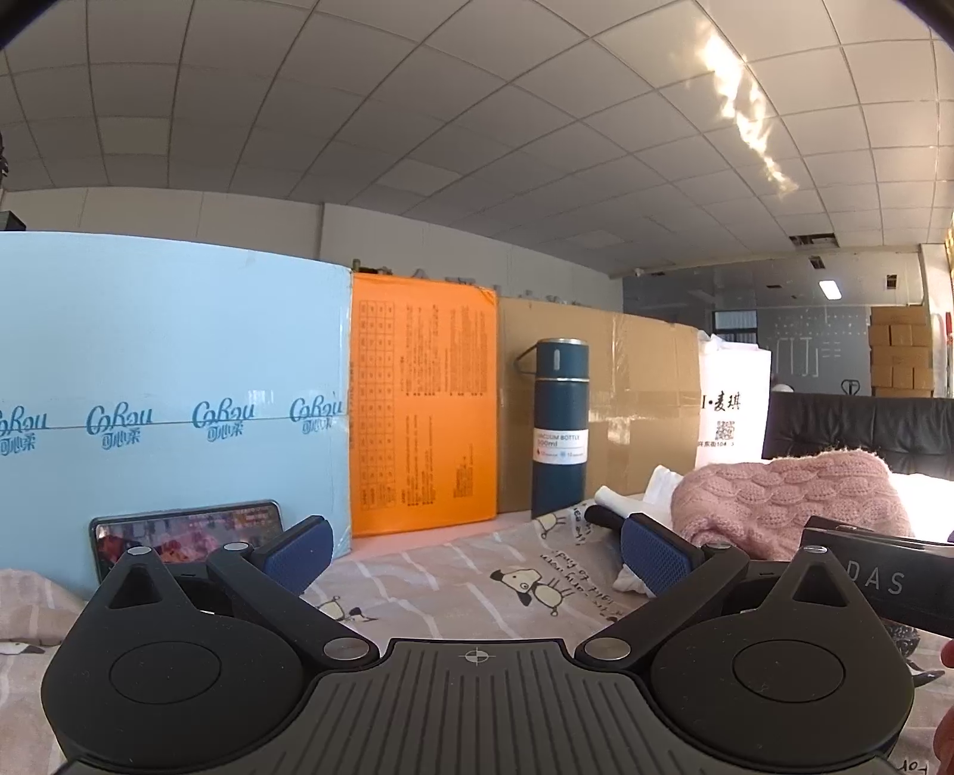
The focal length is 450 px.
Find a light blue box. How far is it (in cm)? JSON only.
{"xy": [167, 406], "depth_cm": 25.9}
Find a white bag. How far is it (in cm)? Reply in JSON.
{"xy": [731, 412], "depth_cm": 78.3}
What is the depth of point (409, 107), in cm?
224.0
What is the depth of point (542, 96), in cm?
210.5
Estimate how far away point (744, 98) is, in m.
1.734
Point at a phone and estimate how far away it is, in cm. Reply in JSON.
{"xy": [185, 531], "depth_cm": 25.9}
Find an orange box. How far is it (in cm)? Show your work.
Position in the image: (424, 406)
Edge pixels: (422, 530), (424, 279)
Size in pixels = √((424 - 422)² + (530 - 279)²) = 251 px
Real size ≈ 27.7 cm
Distance = focal length · real size / size in pixels = 450 · 27.7 / 251 = 49.7 cm
